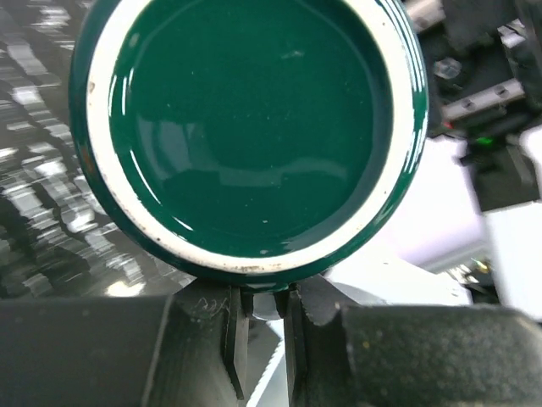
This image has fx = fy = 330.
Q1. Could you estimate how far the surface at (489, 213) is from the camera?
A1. approximately 13 in

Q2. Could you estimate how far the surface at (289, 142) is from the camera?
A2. approximately 3 in

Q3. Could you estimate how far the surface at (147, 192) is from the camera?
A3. approximately 3 in

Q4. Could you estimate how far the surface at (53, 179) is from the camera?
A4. approximately 15 in

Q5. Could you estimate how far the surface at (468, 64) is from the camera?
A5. approximately 9 in

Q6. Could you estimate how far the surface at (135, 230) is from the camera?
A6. approximately 3 in

